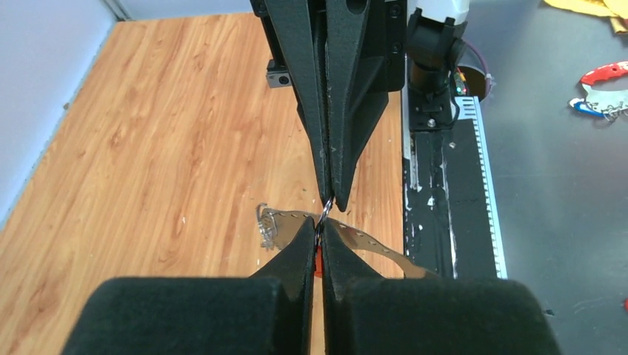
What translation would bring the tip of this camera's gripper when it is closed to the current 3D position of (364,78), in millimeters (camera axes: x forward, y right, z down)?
(2, 22, -67)

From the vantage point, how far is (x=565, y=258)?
0.42m

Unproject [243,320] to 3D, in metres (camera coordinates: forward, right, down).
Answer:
(0.032, -0.008, 0.014)

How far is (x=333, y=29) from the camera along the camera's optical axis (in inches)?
4.77

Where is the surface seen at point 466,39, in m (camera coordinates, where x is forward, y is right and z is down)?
(0.615, 0.286, -0.274)

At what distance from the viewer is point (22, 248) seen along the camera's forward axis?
1.794ft

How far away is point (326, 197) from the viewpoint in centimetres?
13.1

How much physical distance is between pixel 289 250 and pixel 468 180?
45.0 cm

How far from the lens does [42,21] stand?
26.01 inches

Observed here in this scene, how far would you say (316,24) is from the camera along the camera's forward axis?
12.6 cm

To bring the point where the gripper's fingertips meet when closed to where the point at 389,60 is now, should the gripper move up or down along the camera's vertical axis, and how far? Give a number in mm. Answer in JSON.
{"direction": "up", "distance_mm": 80}

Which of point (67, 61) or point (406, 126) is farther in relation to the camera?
point (67, 61)

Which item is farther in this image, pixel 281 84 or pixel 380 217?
pixel 380 217

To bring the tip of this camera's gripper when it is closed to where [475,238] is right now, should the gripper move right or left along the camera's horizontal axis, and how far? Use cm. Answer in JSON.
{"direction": "right", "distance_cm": 21.8}

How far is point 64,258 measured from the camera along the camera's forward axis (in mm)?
526

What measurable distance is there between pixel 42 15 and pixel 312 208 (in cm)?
70.5

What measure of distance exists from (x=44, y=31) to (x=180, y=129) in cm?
37.9

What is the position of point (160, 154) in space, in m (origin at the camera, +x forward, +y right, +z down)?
(0.596, -0.299, -0.050)

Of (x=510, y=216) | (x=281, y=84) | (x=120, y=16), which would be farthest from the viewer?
(x=120, y=16)

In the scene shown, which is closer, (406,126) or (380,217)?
(380,217)

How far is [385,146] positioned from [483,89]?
20.7 centimetres

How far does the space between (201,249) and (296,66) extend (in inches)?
17.32

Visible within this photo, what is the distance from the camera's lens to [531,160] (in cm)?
48.5

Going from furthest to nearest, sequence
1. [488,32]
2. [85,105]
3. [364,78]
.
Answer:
[85,105] → [488,32] → [364,78]

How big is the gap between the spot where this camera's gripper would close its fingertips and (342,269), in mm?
66

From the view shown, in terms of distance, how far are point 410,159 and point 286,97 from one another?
264 millimetres

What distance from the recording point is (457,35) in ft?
1.46
